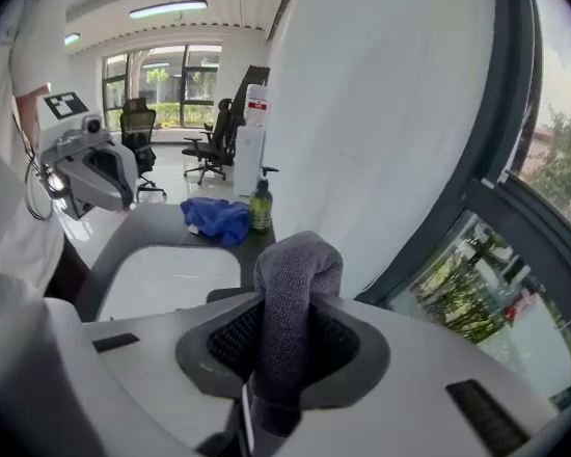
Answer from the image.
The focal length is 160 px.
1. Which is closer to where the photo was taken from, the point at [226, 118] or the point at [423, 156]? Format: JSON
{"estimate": "point at [423, 156]"}
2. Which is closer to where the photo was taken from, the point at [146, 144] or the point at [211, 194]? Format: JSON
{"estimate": "point at [146, 144]"}
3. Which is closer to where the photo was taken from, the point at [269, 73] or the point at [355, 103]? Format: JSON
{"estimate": "point at [355, 103]"}
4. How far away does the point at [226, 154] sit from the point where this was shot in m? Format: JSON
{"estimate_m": 2.08}
